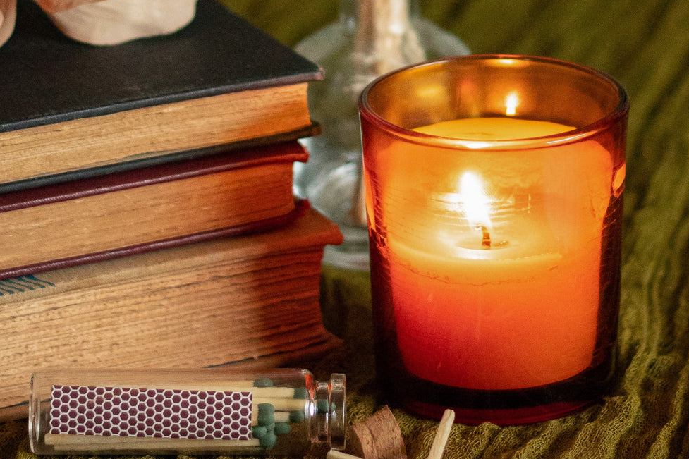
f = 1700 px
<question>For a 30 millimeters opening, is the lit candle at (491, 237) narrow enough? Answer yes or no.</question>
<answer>no</answer>
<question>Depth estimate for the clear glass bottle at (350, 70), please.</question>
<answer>roughly 413 millimeters</answer>
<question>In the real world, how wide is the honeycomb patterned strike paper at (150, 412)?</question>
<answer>roughly 9 millimeters</answer>
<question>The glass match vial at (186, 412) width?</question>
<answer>roughly 15 millimeters</answer>
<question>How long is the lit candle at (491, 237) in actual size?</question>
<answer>roughly 71 millimeters</answer>
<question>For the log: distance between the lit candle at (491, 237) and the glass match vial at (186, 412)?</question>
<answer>roughly 67 millimeters</answer>
